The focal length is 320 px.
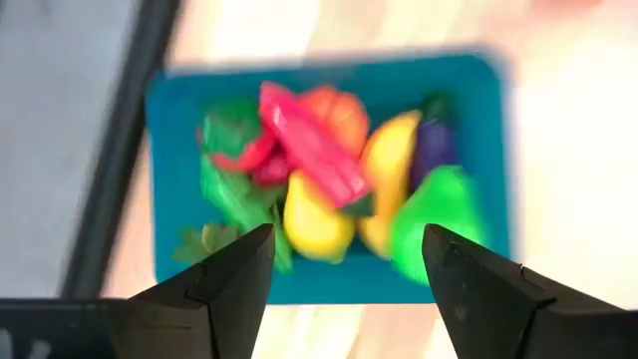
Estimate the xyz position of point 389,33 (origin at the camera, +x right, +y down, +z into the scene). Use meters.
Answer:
(0.045, -0.100, 0.215)

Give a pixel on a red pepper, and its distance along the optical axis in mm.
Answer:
(304, 145), 165 mm

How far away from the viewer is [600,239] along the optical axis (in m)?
0.205

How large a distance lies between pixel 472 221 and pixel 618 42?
0.167 meters

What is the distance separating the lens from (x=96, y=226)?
22.8cm

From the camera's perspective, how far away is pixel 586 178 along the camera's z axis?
20.6 centimetres

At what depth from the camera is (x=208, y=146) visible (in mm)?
180

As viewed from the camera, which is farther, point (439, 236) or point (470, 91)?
point (470, 91)

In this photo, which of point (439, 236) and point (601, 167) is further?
point (601, 167)

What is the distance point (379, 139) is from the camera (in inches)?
7.14

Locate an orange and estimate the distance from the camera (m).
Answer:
(339,114), 0.177 m

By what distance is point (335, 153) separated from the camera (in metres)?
0.164

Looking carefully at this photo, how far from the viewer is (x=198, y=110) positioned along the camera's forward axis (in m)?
0.208

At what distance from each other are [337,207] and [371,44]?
0.393ft

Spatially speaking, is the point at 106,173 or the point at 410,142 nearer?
the point at 410,142

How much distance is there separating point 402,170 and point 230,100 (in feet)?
0.377

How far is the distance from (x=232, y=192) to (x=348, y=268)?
0.297 ft

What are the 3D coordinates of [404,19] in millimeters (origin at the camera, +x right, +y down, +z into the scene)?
(55, -110, 215)

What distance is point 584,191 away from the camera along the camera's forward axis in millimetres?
206
